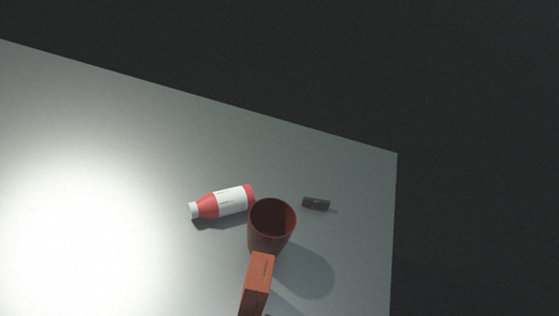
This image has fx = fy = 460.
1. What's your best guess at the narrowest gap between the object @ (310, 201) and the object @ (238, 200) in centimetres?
approximately 10.0 cm
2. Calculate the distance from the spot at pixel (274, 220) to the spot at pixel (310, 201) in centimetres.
approximately 10.3 cm
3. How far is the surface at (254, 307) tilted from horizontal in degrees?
approximately 90 degrees
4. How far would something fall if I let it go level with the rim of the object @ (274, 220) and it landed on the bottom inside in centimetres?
approximately 9.1 cm
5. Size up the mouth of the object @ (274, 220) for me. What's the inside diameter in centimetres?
approximately 7.8 cm
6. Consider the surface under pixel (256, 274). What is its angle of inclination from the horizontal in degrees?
approximately 0 degrees
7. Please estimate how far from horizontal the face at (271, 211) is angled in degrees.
approximately 85 degrees
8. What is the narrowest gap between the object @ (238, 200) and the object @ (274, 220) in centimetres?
approximately 4.0 cm
